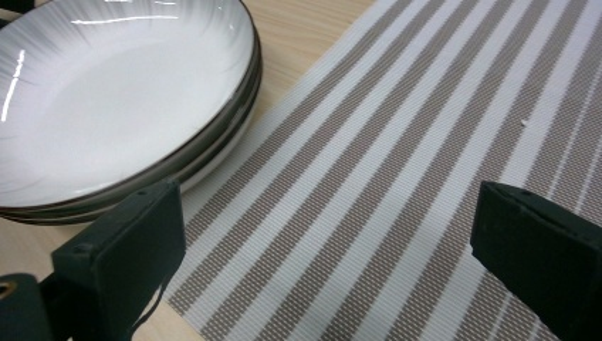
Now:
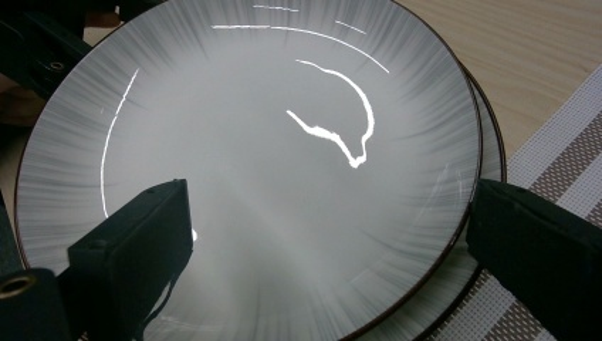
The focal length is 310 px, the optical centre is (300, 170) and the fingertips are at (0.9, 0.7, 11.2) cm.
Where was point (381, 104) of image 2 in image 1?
[214, 54]
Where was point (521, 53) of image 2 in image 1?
[314, 16]
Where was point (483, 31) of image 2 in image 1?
[291, 5]
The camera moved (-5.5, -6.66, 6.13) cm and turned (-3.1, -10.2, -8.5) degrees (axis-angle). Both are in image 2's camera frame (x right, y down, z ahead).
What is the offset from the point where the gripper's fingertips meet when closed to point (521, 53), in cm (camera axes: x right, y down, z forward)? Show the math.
In image 1: (314, 16)
Lens distortion: small
Without the rotation = (314, 16) rotated by (3.1, 10.2, 8.5) degrees = (397, -3)
Shift in x = 397 - 521 = -124 px
Pixels from centre = 397 - 300 = 97 px
Depth = (focal length * move right - pixels from centre * move ahead) / shift = (310 * (-5.5) - 97 * 6.13) / (-124) = (-1705 - 594.61) / (-124) = -2299.61 / (-124) = 18.5 cm
Right of the camera: about 13.4 cm
Down from the camera: about -7.1 cm
From the fingertips = (right, down, depth) - fingertips = (13.4, -7.1, 18.5) - (0.9, 0.7, 11.2) = (12.5, -7.8, 7.3) cm
Is that point where the fingertips would close? no
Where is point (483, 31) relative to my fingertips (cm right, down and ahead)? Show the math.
In image 1: (291, 5)
Lens distortion: small
Without the rotation = (291, 5) rotated by (3.1, 10.2, 8.5) degrees = (374, -16)
Shift in x = 374 - 483 = -109 px
Pixels from centre = 374 - 300 = 74 px
Depth = (focal length * move right - pixels from centre * move ahead) / shift = (310 * (-5.5) - 74 * 6.13) / (-109) = (-1705 - 453.62) / (-109) = -2158.62 / (-109) = 19.8 cm
Right of the camera: about 11.9 cm
Down from the camera: about -8.9 cm
From the fingertips = (right, down, depth) - fingertips = (11.9, -8.9, 19.8) - (0.9, 0.7, 11.2) = (11.0, -9.6, 8.6) cm
Is that point where the fingertips would close? no
